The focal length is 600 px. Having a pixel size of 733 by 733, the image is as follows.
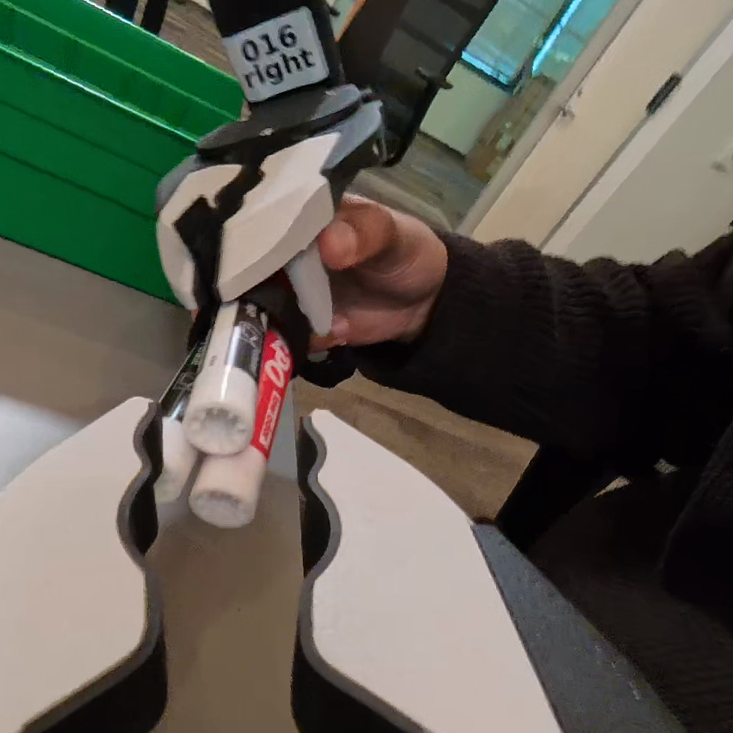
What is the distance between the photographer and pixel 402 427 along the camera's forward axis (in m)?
1.991

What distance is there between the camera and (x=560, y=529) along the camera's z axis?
366mm

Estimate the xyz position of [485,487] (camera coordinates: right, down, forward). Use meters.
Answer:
(0.345, 0.403, 1.973)

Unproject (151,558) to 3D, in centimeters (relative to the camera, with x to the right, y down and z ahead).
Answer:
(-8.9, 8.0, 22.5)

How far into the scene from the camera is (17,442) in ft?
0.760

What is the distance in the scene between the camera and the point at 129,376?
30.9 cm

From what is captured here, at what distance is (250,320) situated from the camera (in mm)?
179

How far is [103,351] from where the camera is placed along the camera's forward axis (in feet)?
1.030

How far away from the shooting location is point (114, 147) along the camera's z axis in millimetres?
325

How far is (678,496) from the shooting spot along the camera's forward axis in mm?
335

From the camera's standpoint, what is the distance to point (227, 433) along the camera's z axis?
0.490 feet
